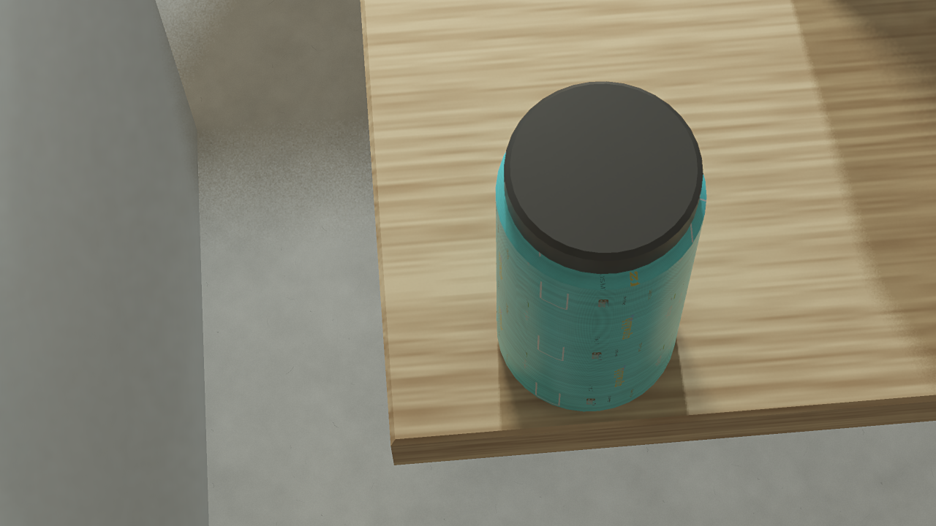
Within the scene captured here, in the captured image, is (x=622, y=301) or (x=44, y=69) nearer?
(x=622, y=301)

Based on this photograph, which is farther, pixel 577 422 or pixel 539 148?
pixel 577 422

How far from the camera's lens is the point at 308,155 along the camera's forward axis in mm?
1675

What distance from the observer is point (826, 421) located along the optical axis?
30.88 inches

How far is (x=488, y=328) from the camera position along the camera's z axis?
2.575 ft

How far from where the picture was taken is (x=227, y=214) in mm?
1655

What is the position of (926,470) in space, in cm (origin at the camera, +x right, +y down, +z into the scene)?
(36.4, 16.5, 155.9)

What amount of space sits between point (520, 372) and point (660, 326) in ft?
0.250

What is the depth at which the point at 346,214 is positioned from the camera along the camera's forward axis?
165.3 centimetres

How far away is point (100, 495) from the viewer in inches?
42.86

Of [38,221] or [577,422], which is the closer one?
[577,422]

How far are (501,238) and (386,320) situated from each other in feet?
0.426

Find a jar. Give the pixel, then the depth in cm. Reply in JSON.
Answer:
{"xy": [595, 242], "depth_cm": 63.2}

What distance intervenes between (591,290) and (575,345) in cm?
5.4

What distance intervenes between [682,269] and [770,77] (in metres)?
0.187

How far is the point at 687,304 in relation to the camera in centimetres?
78.7

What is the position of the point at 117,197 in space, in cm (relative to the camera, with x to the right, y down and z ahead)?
(-22.0, -4.1, 123.0)

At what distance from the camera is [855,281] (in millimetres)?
790
